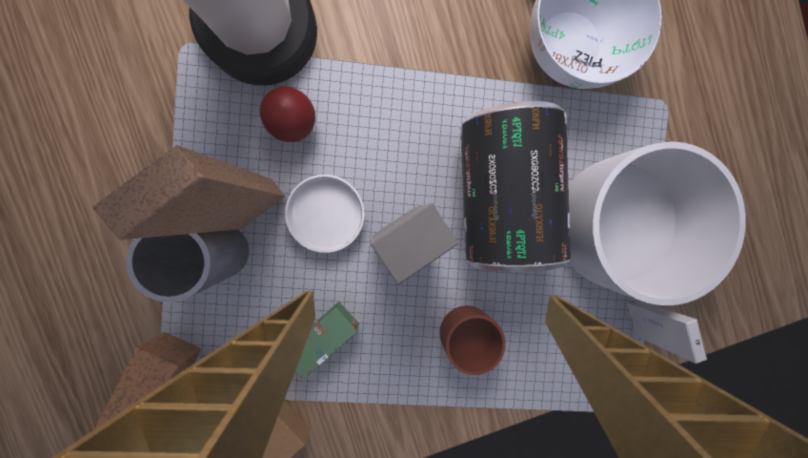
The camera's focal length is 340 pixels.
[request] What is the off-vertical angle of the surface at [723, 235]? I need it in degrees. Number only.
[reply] 1
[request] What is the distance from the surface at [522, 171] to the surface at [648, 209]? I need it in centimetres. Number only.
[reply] 16.4
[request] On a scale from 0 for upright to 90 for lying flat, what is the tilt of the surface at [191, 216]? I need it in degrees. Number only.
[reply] 0
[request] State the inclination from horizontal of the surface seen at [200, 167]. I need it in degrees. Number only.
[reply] 89
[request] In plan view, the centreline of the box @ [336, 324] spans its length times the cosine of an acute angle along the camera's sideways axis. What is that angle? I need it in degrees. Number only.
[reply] 41
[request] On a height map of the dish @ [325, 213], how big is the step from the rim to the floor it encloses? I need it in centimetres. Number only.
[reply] 1.0
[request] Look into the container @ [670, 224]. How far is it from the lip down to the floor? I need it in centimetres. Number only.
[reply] 5.1
